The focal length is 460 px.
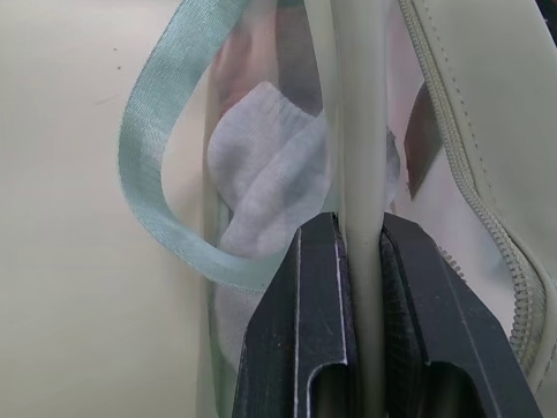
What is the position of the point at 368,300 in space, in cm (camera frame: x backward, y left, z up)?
(-7.5, -1.5, -1.5)

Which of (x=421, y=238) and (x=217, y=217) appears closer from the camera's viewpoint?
(x=421, y=238)

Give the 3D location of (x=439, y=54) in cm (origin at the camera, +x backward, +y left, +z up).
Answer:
(-10.7, -3.9, 3.7)

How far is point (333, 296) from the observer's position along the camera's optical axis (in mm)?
65

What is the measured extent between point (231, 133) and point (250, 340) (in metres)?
0.151

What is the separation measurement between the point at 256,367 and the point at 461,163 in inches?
2.61

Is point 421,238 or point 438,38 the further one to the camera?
point 438,38

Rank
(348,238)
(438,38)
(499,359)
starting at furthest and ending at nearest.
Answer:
(438,38), (348,238), (499,359)

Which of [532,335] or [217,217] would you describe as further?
[217,217]

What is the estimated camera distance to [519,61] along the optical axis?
10.8 cm

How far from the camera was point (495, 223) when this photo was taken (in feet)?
0.302

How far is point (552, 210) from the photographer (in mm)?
96

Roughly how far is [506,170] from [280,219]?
0.101 meters

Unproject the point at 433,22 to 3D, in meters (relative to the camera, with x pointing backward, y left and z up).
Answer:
(-0.110, -0.038, 0.046)

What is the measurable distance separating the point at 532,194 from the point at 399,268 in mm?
48

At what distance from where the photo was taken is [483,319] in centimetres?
6.2

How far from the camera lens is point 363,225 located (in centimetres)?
8.0

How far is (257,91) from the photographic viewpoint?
0.669 ft

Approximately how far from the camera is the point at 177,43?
0.171 meters

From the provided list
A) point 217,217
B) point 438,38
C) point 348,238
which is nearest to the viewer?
point 348,238

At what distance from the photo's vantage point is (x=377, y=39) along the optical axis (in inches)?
3.76

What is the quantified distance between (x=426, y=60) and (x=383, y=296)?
0.202 ft
